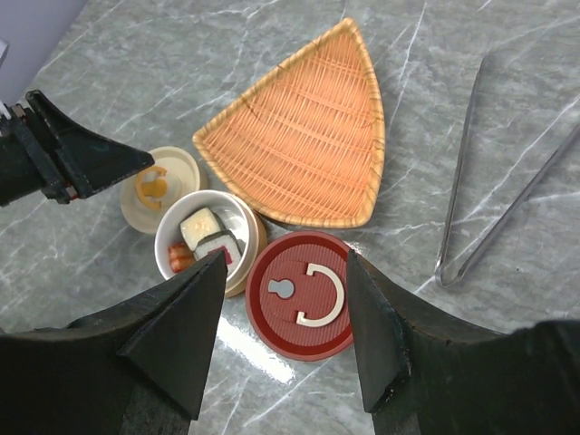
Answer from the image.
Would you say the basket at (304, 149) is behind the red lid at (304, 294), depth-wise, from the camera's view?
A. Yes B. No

A. Yes

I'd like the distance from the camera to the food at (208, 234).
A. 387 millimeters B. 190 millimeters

A. 387 millimeters

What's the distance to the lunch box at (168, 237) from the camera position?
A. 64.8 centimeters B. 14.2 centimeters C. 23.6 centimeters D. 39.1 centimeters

D. 39.1 centimeters

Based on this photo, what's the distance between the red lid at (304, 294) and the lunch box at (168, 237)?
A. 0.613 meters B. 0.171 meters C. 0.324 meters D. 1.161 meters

B. 0.171 meters

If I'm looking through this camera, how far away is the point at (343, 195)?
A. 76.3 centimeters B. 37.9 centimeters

B. 37.9 centimeters

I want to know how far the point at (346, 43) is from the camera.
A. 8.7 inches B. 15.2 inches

B. 15.2 inches

